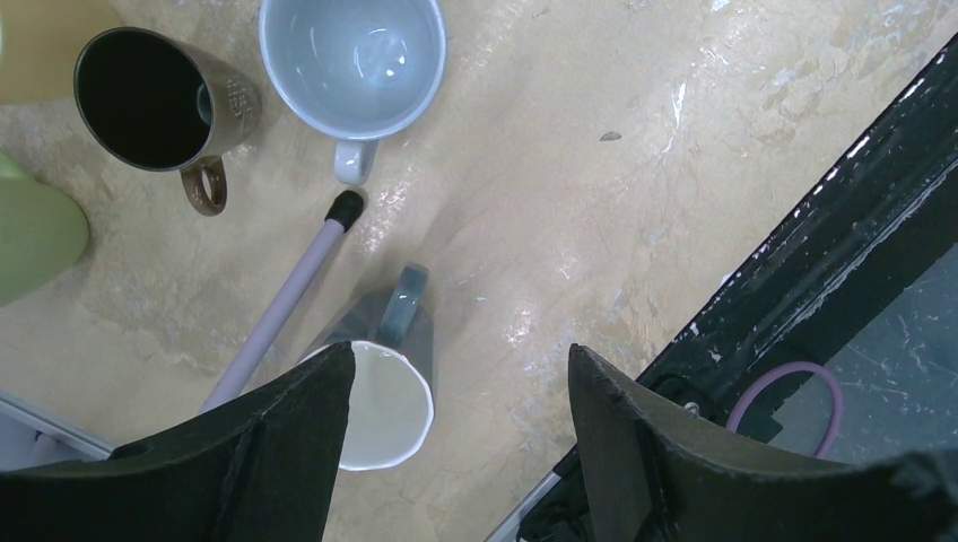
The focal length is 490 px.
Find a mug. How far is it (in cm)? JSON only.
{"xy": [354, 53], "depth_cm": 28.7}
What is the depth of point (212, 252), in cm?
35.1
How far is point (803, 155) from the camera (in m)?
0.34
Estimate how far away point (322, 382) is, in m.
0.12
